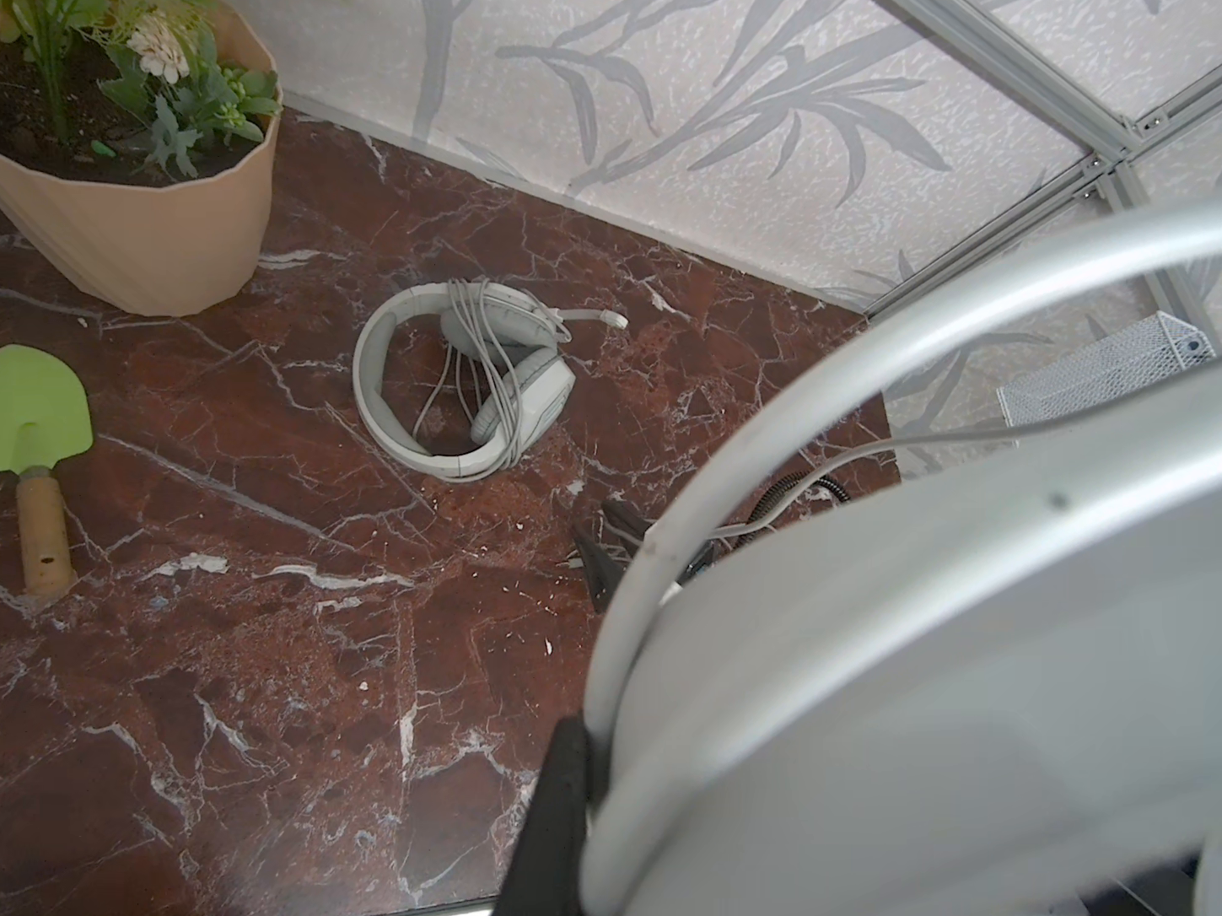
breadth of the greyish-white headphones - 19.7 centimetres
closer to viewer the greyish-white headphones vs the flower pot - the flower pot
